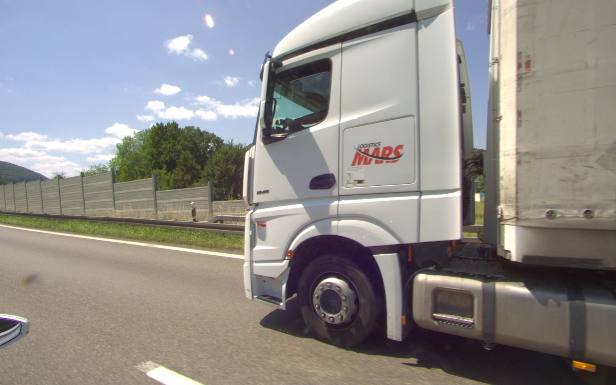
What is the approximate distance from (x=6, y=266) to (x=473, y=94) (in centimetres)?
995

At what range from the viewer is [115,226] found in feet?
43.6

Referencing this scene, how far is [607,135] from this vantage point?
84.5 inches

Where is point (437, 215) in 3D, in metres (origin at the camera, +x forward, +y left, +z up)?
(2.73, -1.12, -0.14)

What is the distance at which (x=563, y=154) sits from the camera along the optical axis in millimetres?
2262

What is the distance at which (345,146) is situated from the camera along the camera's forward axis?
125 inches

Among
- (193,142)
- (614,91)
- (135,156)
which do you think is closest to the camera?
(614,91)

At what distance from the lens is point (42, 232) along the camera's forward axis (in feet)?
48.8

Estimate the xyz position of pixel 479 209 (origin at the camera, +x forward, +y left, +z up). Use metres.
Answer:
(2.58, -1.40, -0.08)

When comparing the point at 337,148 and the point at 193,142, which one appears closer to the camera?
the point at 337,148

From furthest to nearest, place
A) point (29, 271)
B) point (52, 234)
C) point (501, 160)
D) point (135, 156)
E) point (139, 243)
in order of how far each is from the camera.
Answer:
point (135, 156) > point (52, 234) > point (139, 243) > point (29, 271) > point (501, 160)

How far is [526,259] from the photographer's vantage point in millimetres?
3740

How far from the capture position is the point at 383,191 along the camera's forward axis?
299 cm

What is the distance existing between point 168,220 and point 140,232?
1.73 meters

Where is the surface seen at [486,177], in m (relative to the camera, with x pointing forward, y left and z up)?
(2.54, -1.44, 0.16)

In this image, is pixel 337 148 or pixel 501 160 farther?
pixel 501 160

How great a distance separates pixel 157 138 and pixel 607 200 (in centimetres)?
6550

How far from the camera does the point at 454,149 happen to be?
2.70m

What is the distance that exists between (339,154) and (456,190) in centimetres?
114

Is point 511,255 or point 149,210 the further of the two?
point 149,210

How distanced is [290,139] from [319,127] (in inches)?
13.7

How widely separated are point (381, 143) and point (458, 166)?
0.72 m

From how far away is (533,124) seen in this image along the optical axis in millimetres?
2426
